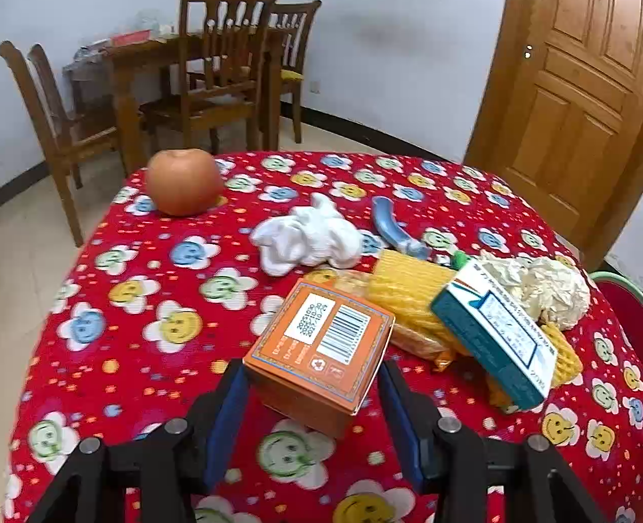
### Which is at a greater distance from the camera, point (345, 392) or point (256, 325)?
Point (256, 325)

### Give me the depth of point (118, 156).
About 167.5 centimeters

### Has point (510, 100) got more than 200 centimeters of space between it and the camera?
No

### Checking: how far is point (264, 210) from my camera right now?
About 28.8 centimeters

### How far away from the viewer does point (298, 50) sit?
About 144.7 centimeters

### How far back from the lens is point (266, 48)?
About 112.7 centimeters

